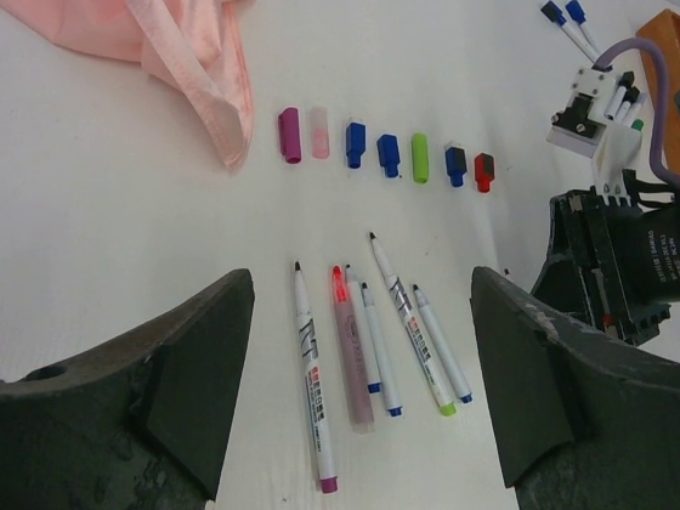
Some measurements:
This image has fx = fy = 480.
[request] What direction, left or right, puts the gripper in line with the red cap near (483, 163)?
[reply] Right
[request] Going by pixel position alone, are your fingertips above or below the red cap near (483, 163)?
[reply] Below
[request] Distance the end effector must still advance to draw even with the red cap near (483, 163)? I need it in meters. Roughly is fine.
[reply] 0.22 m
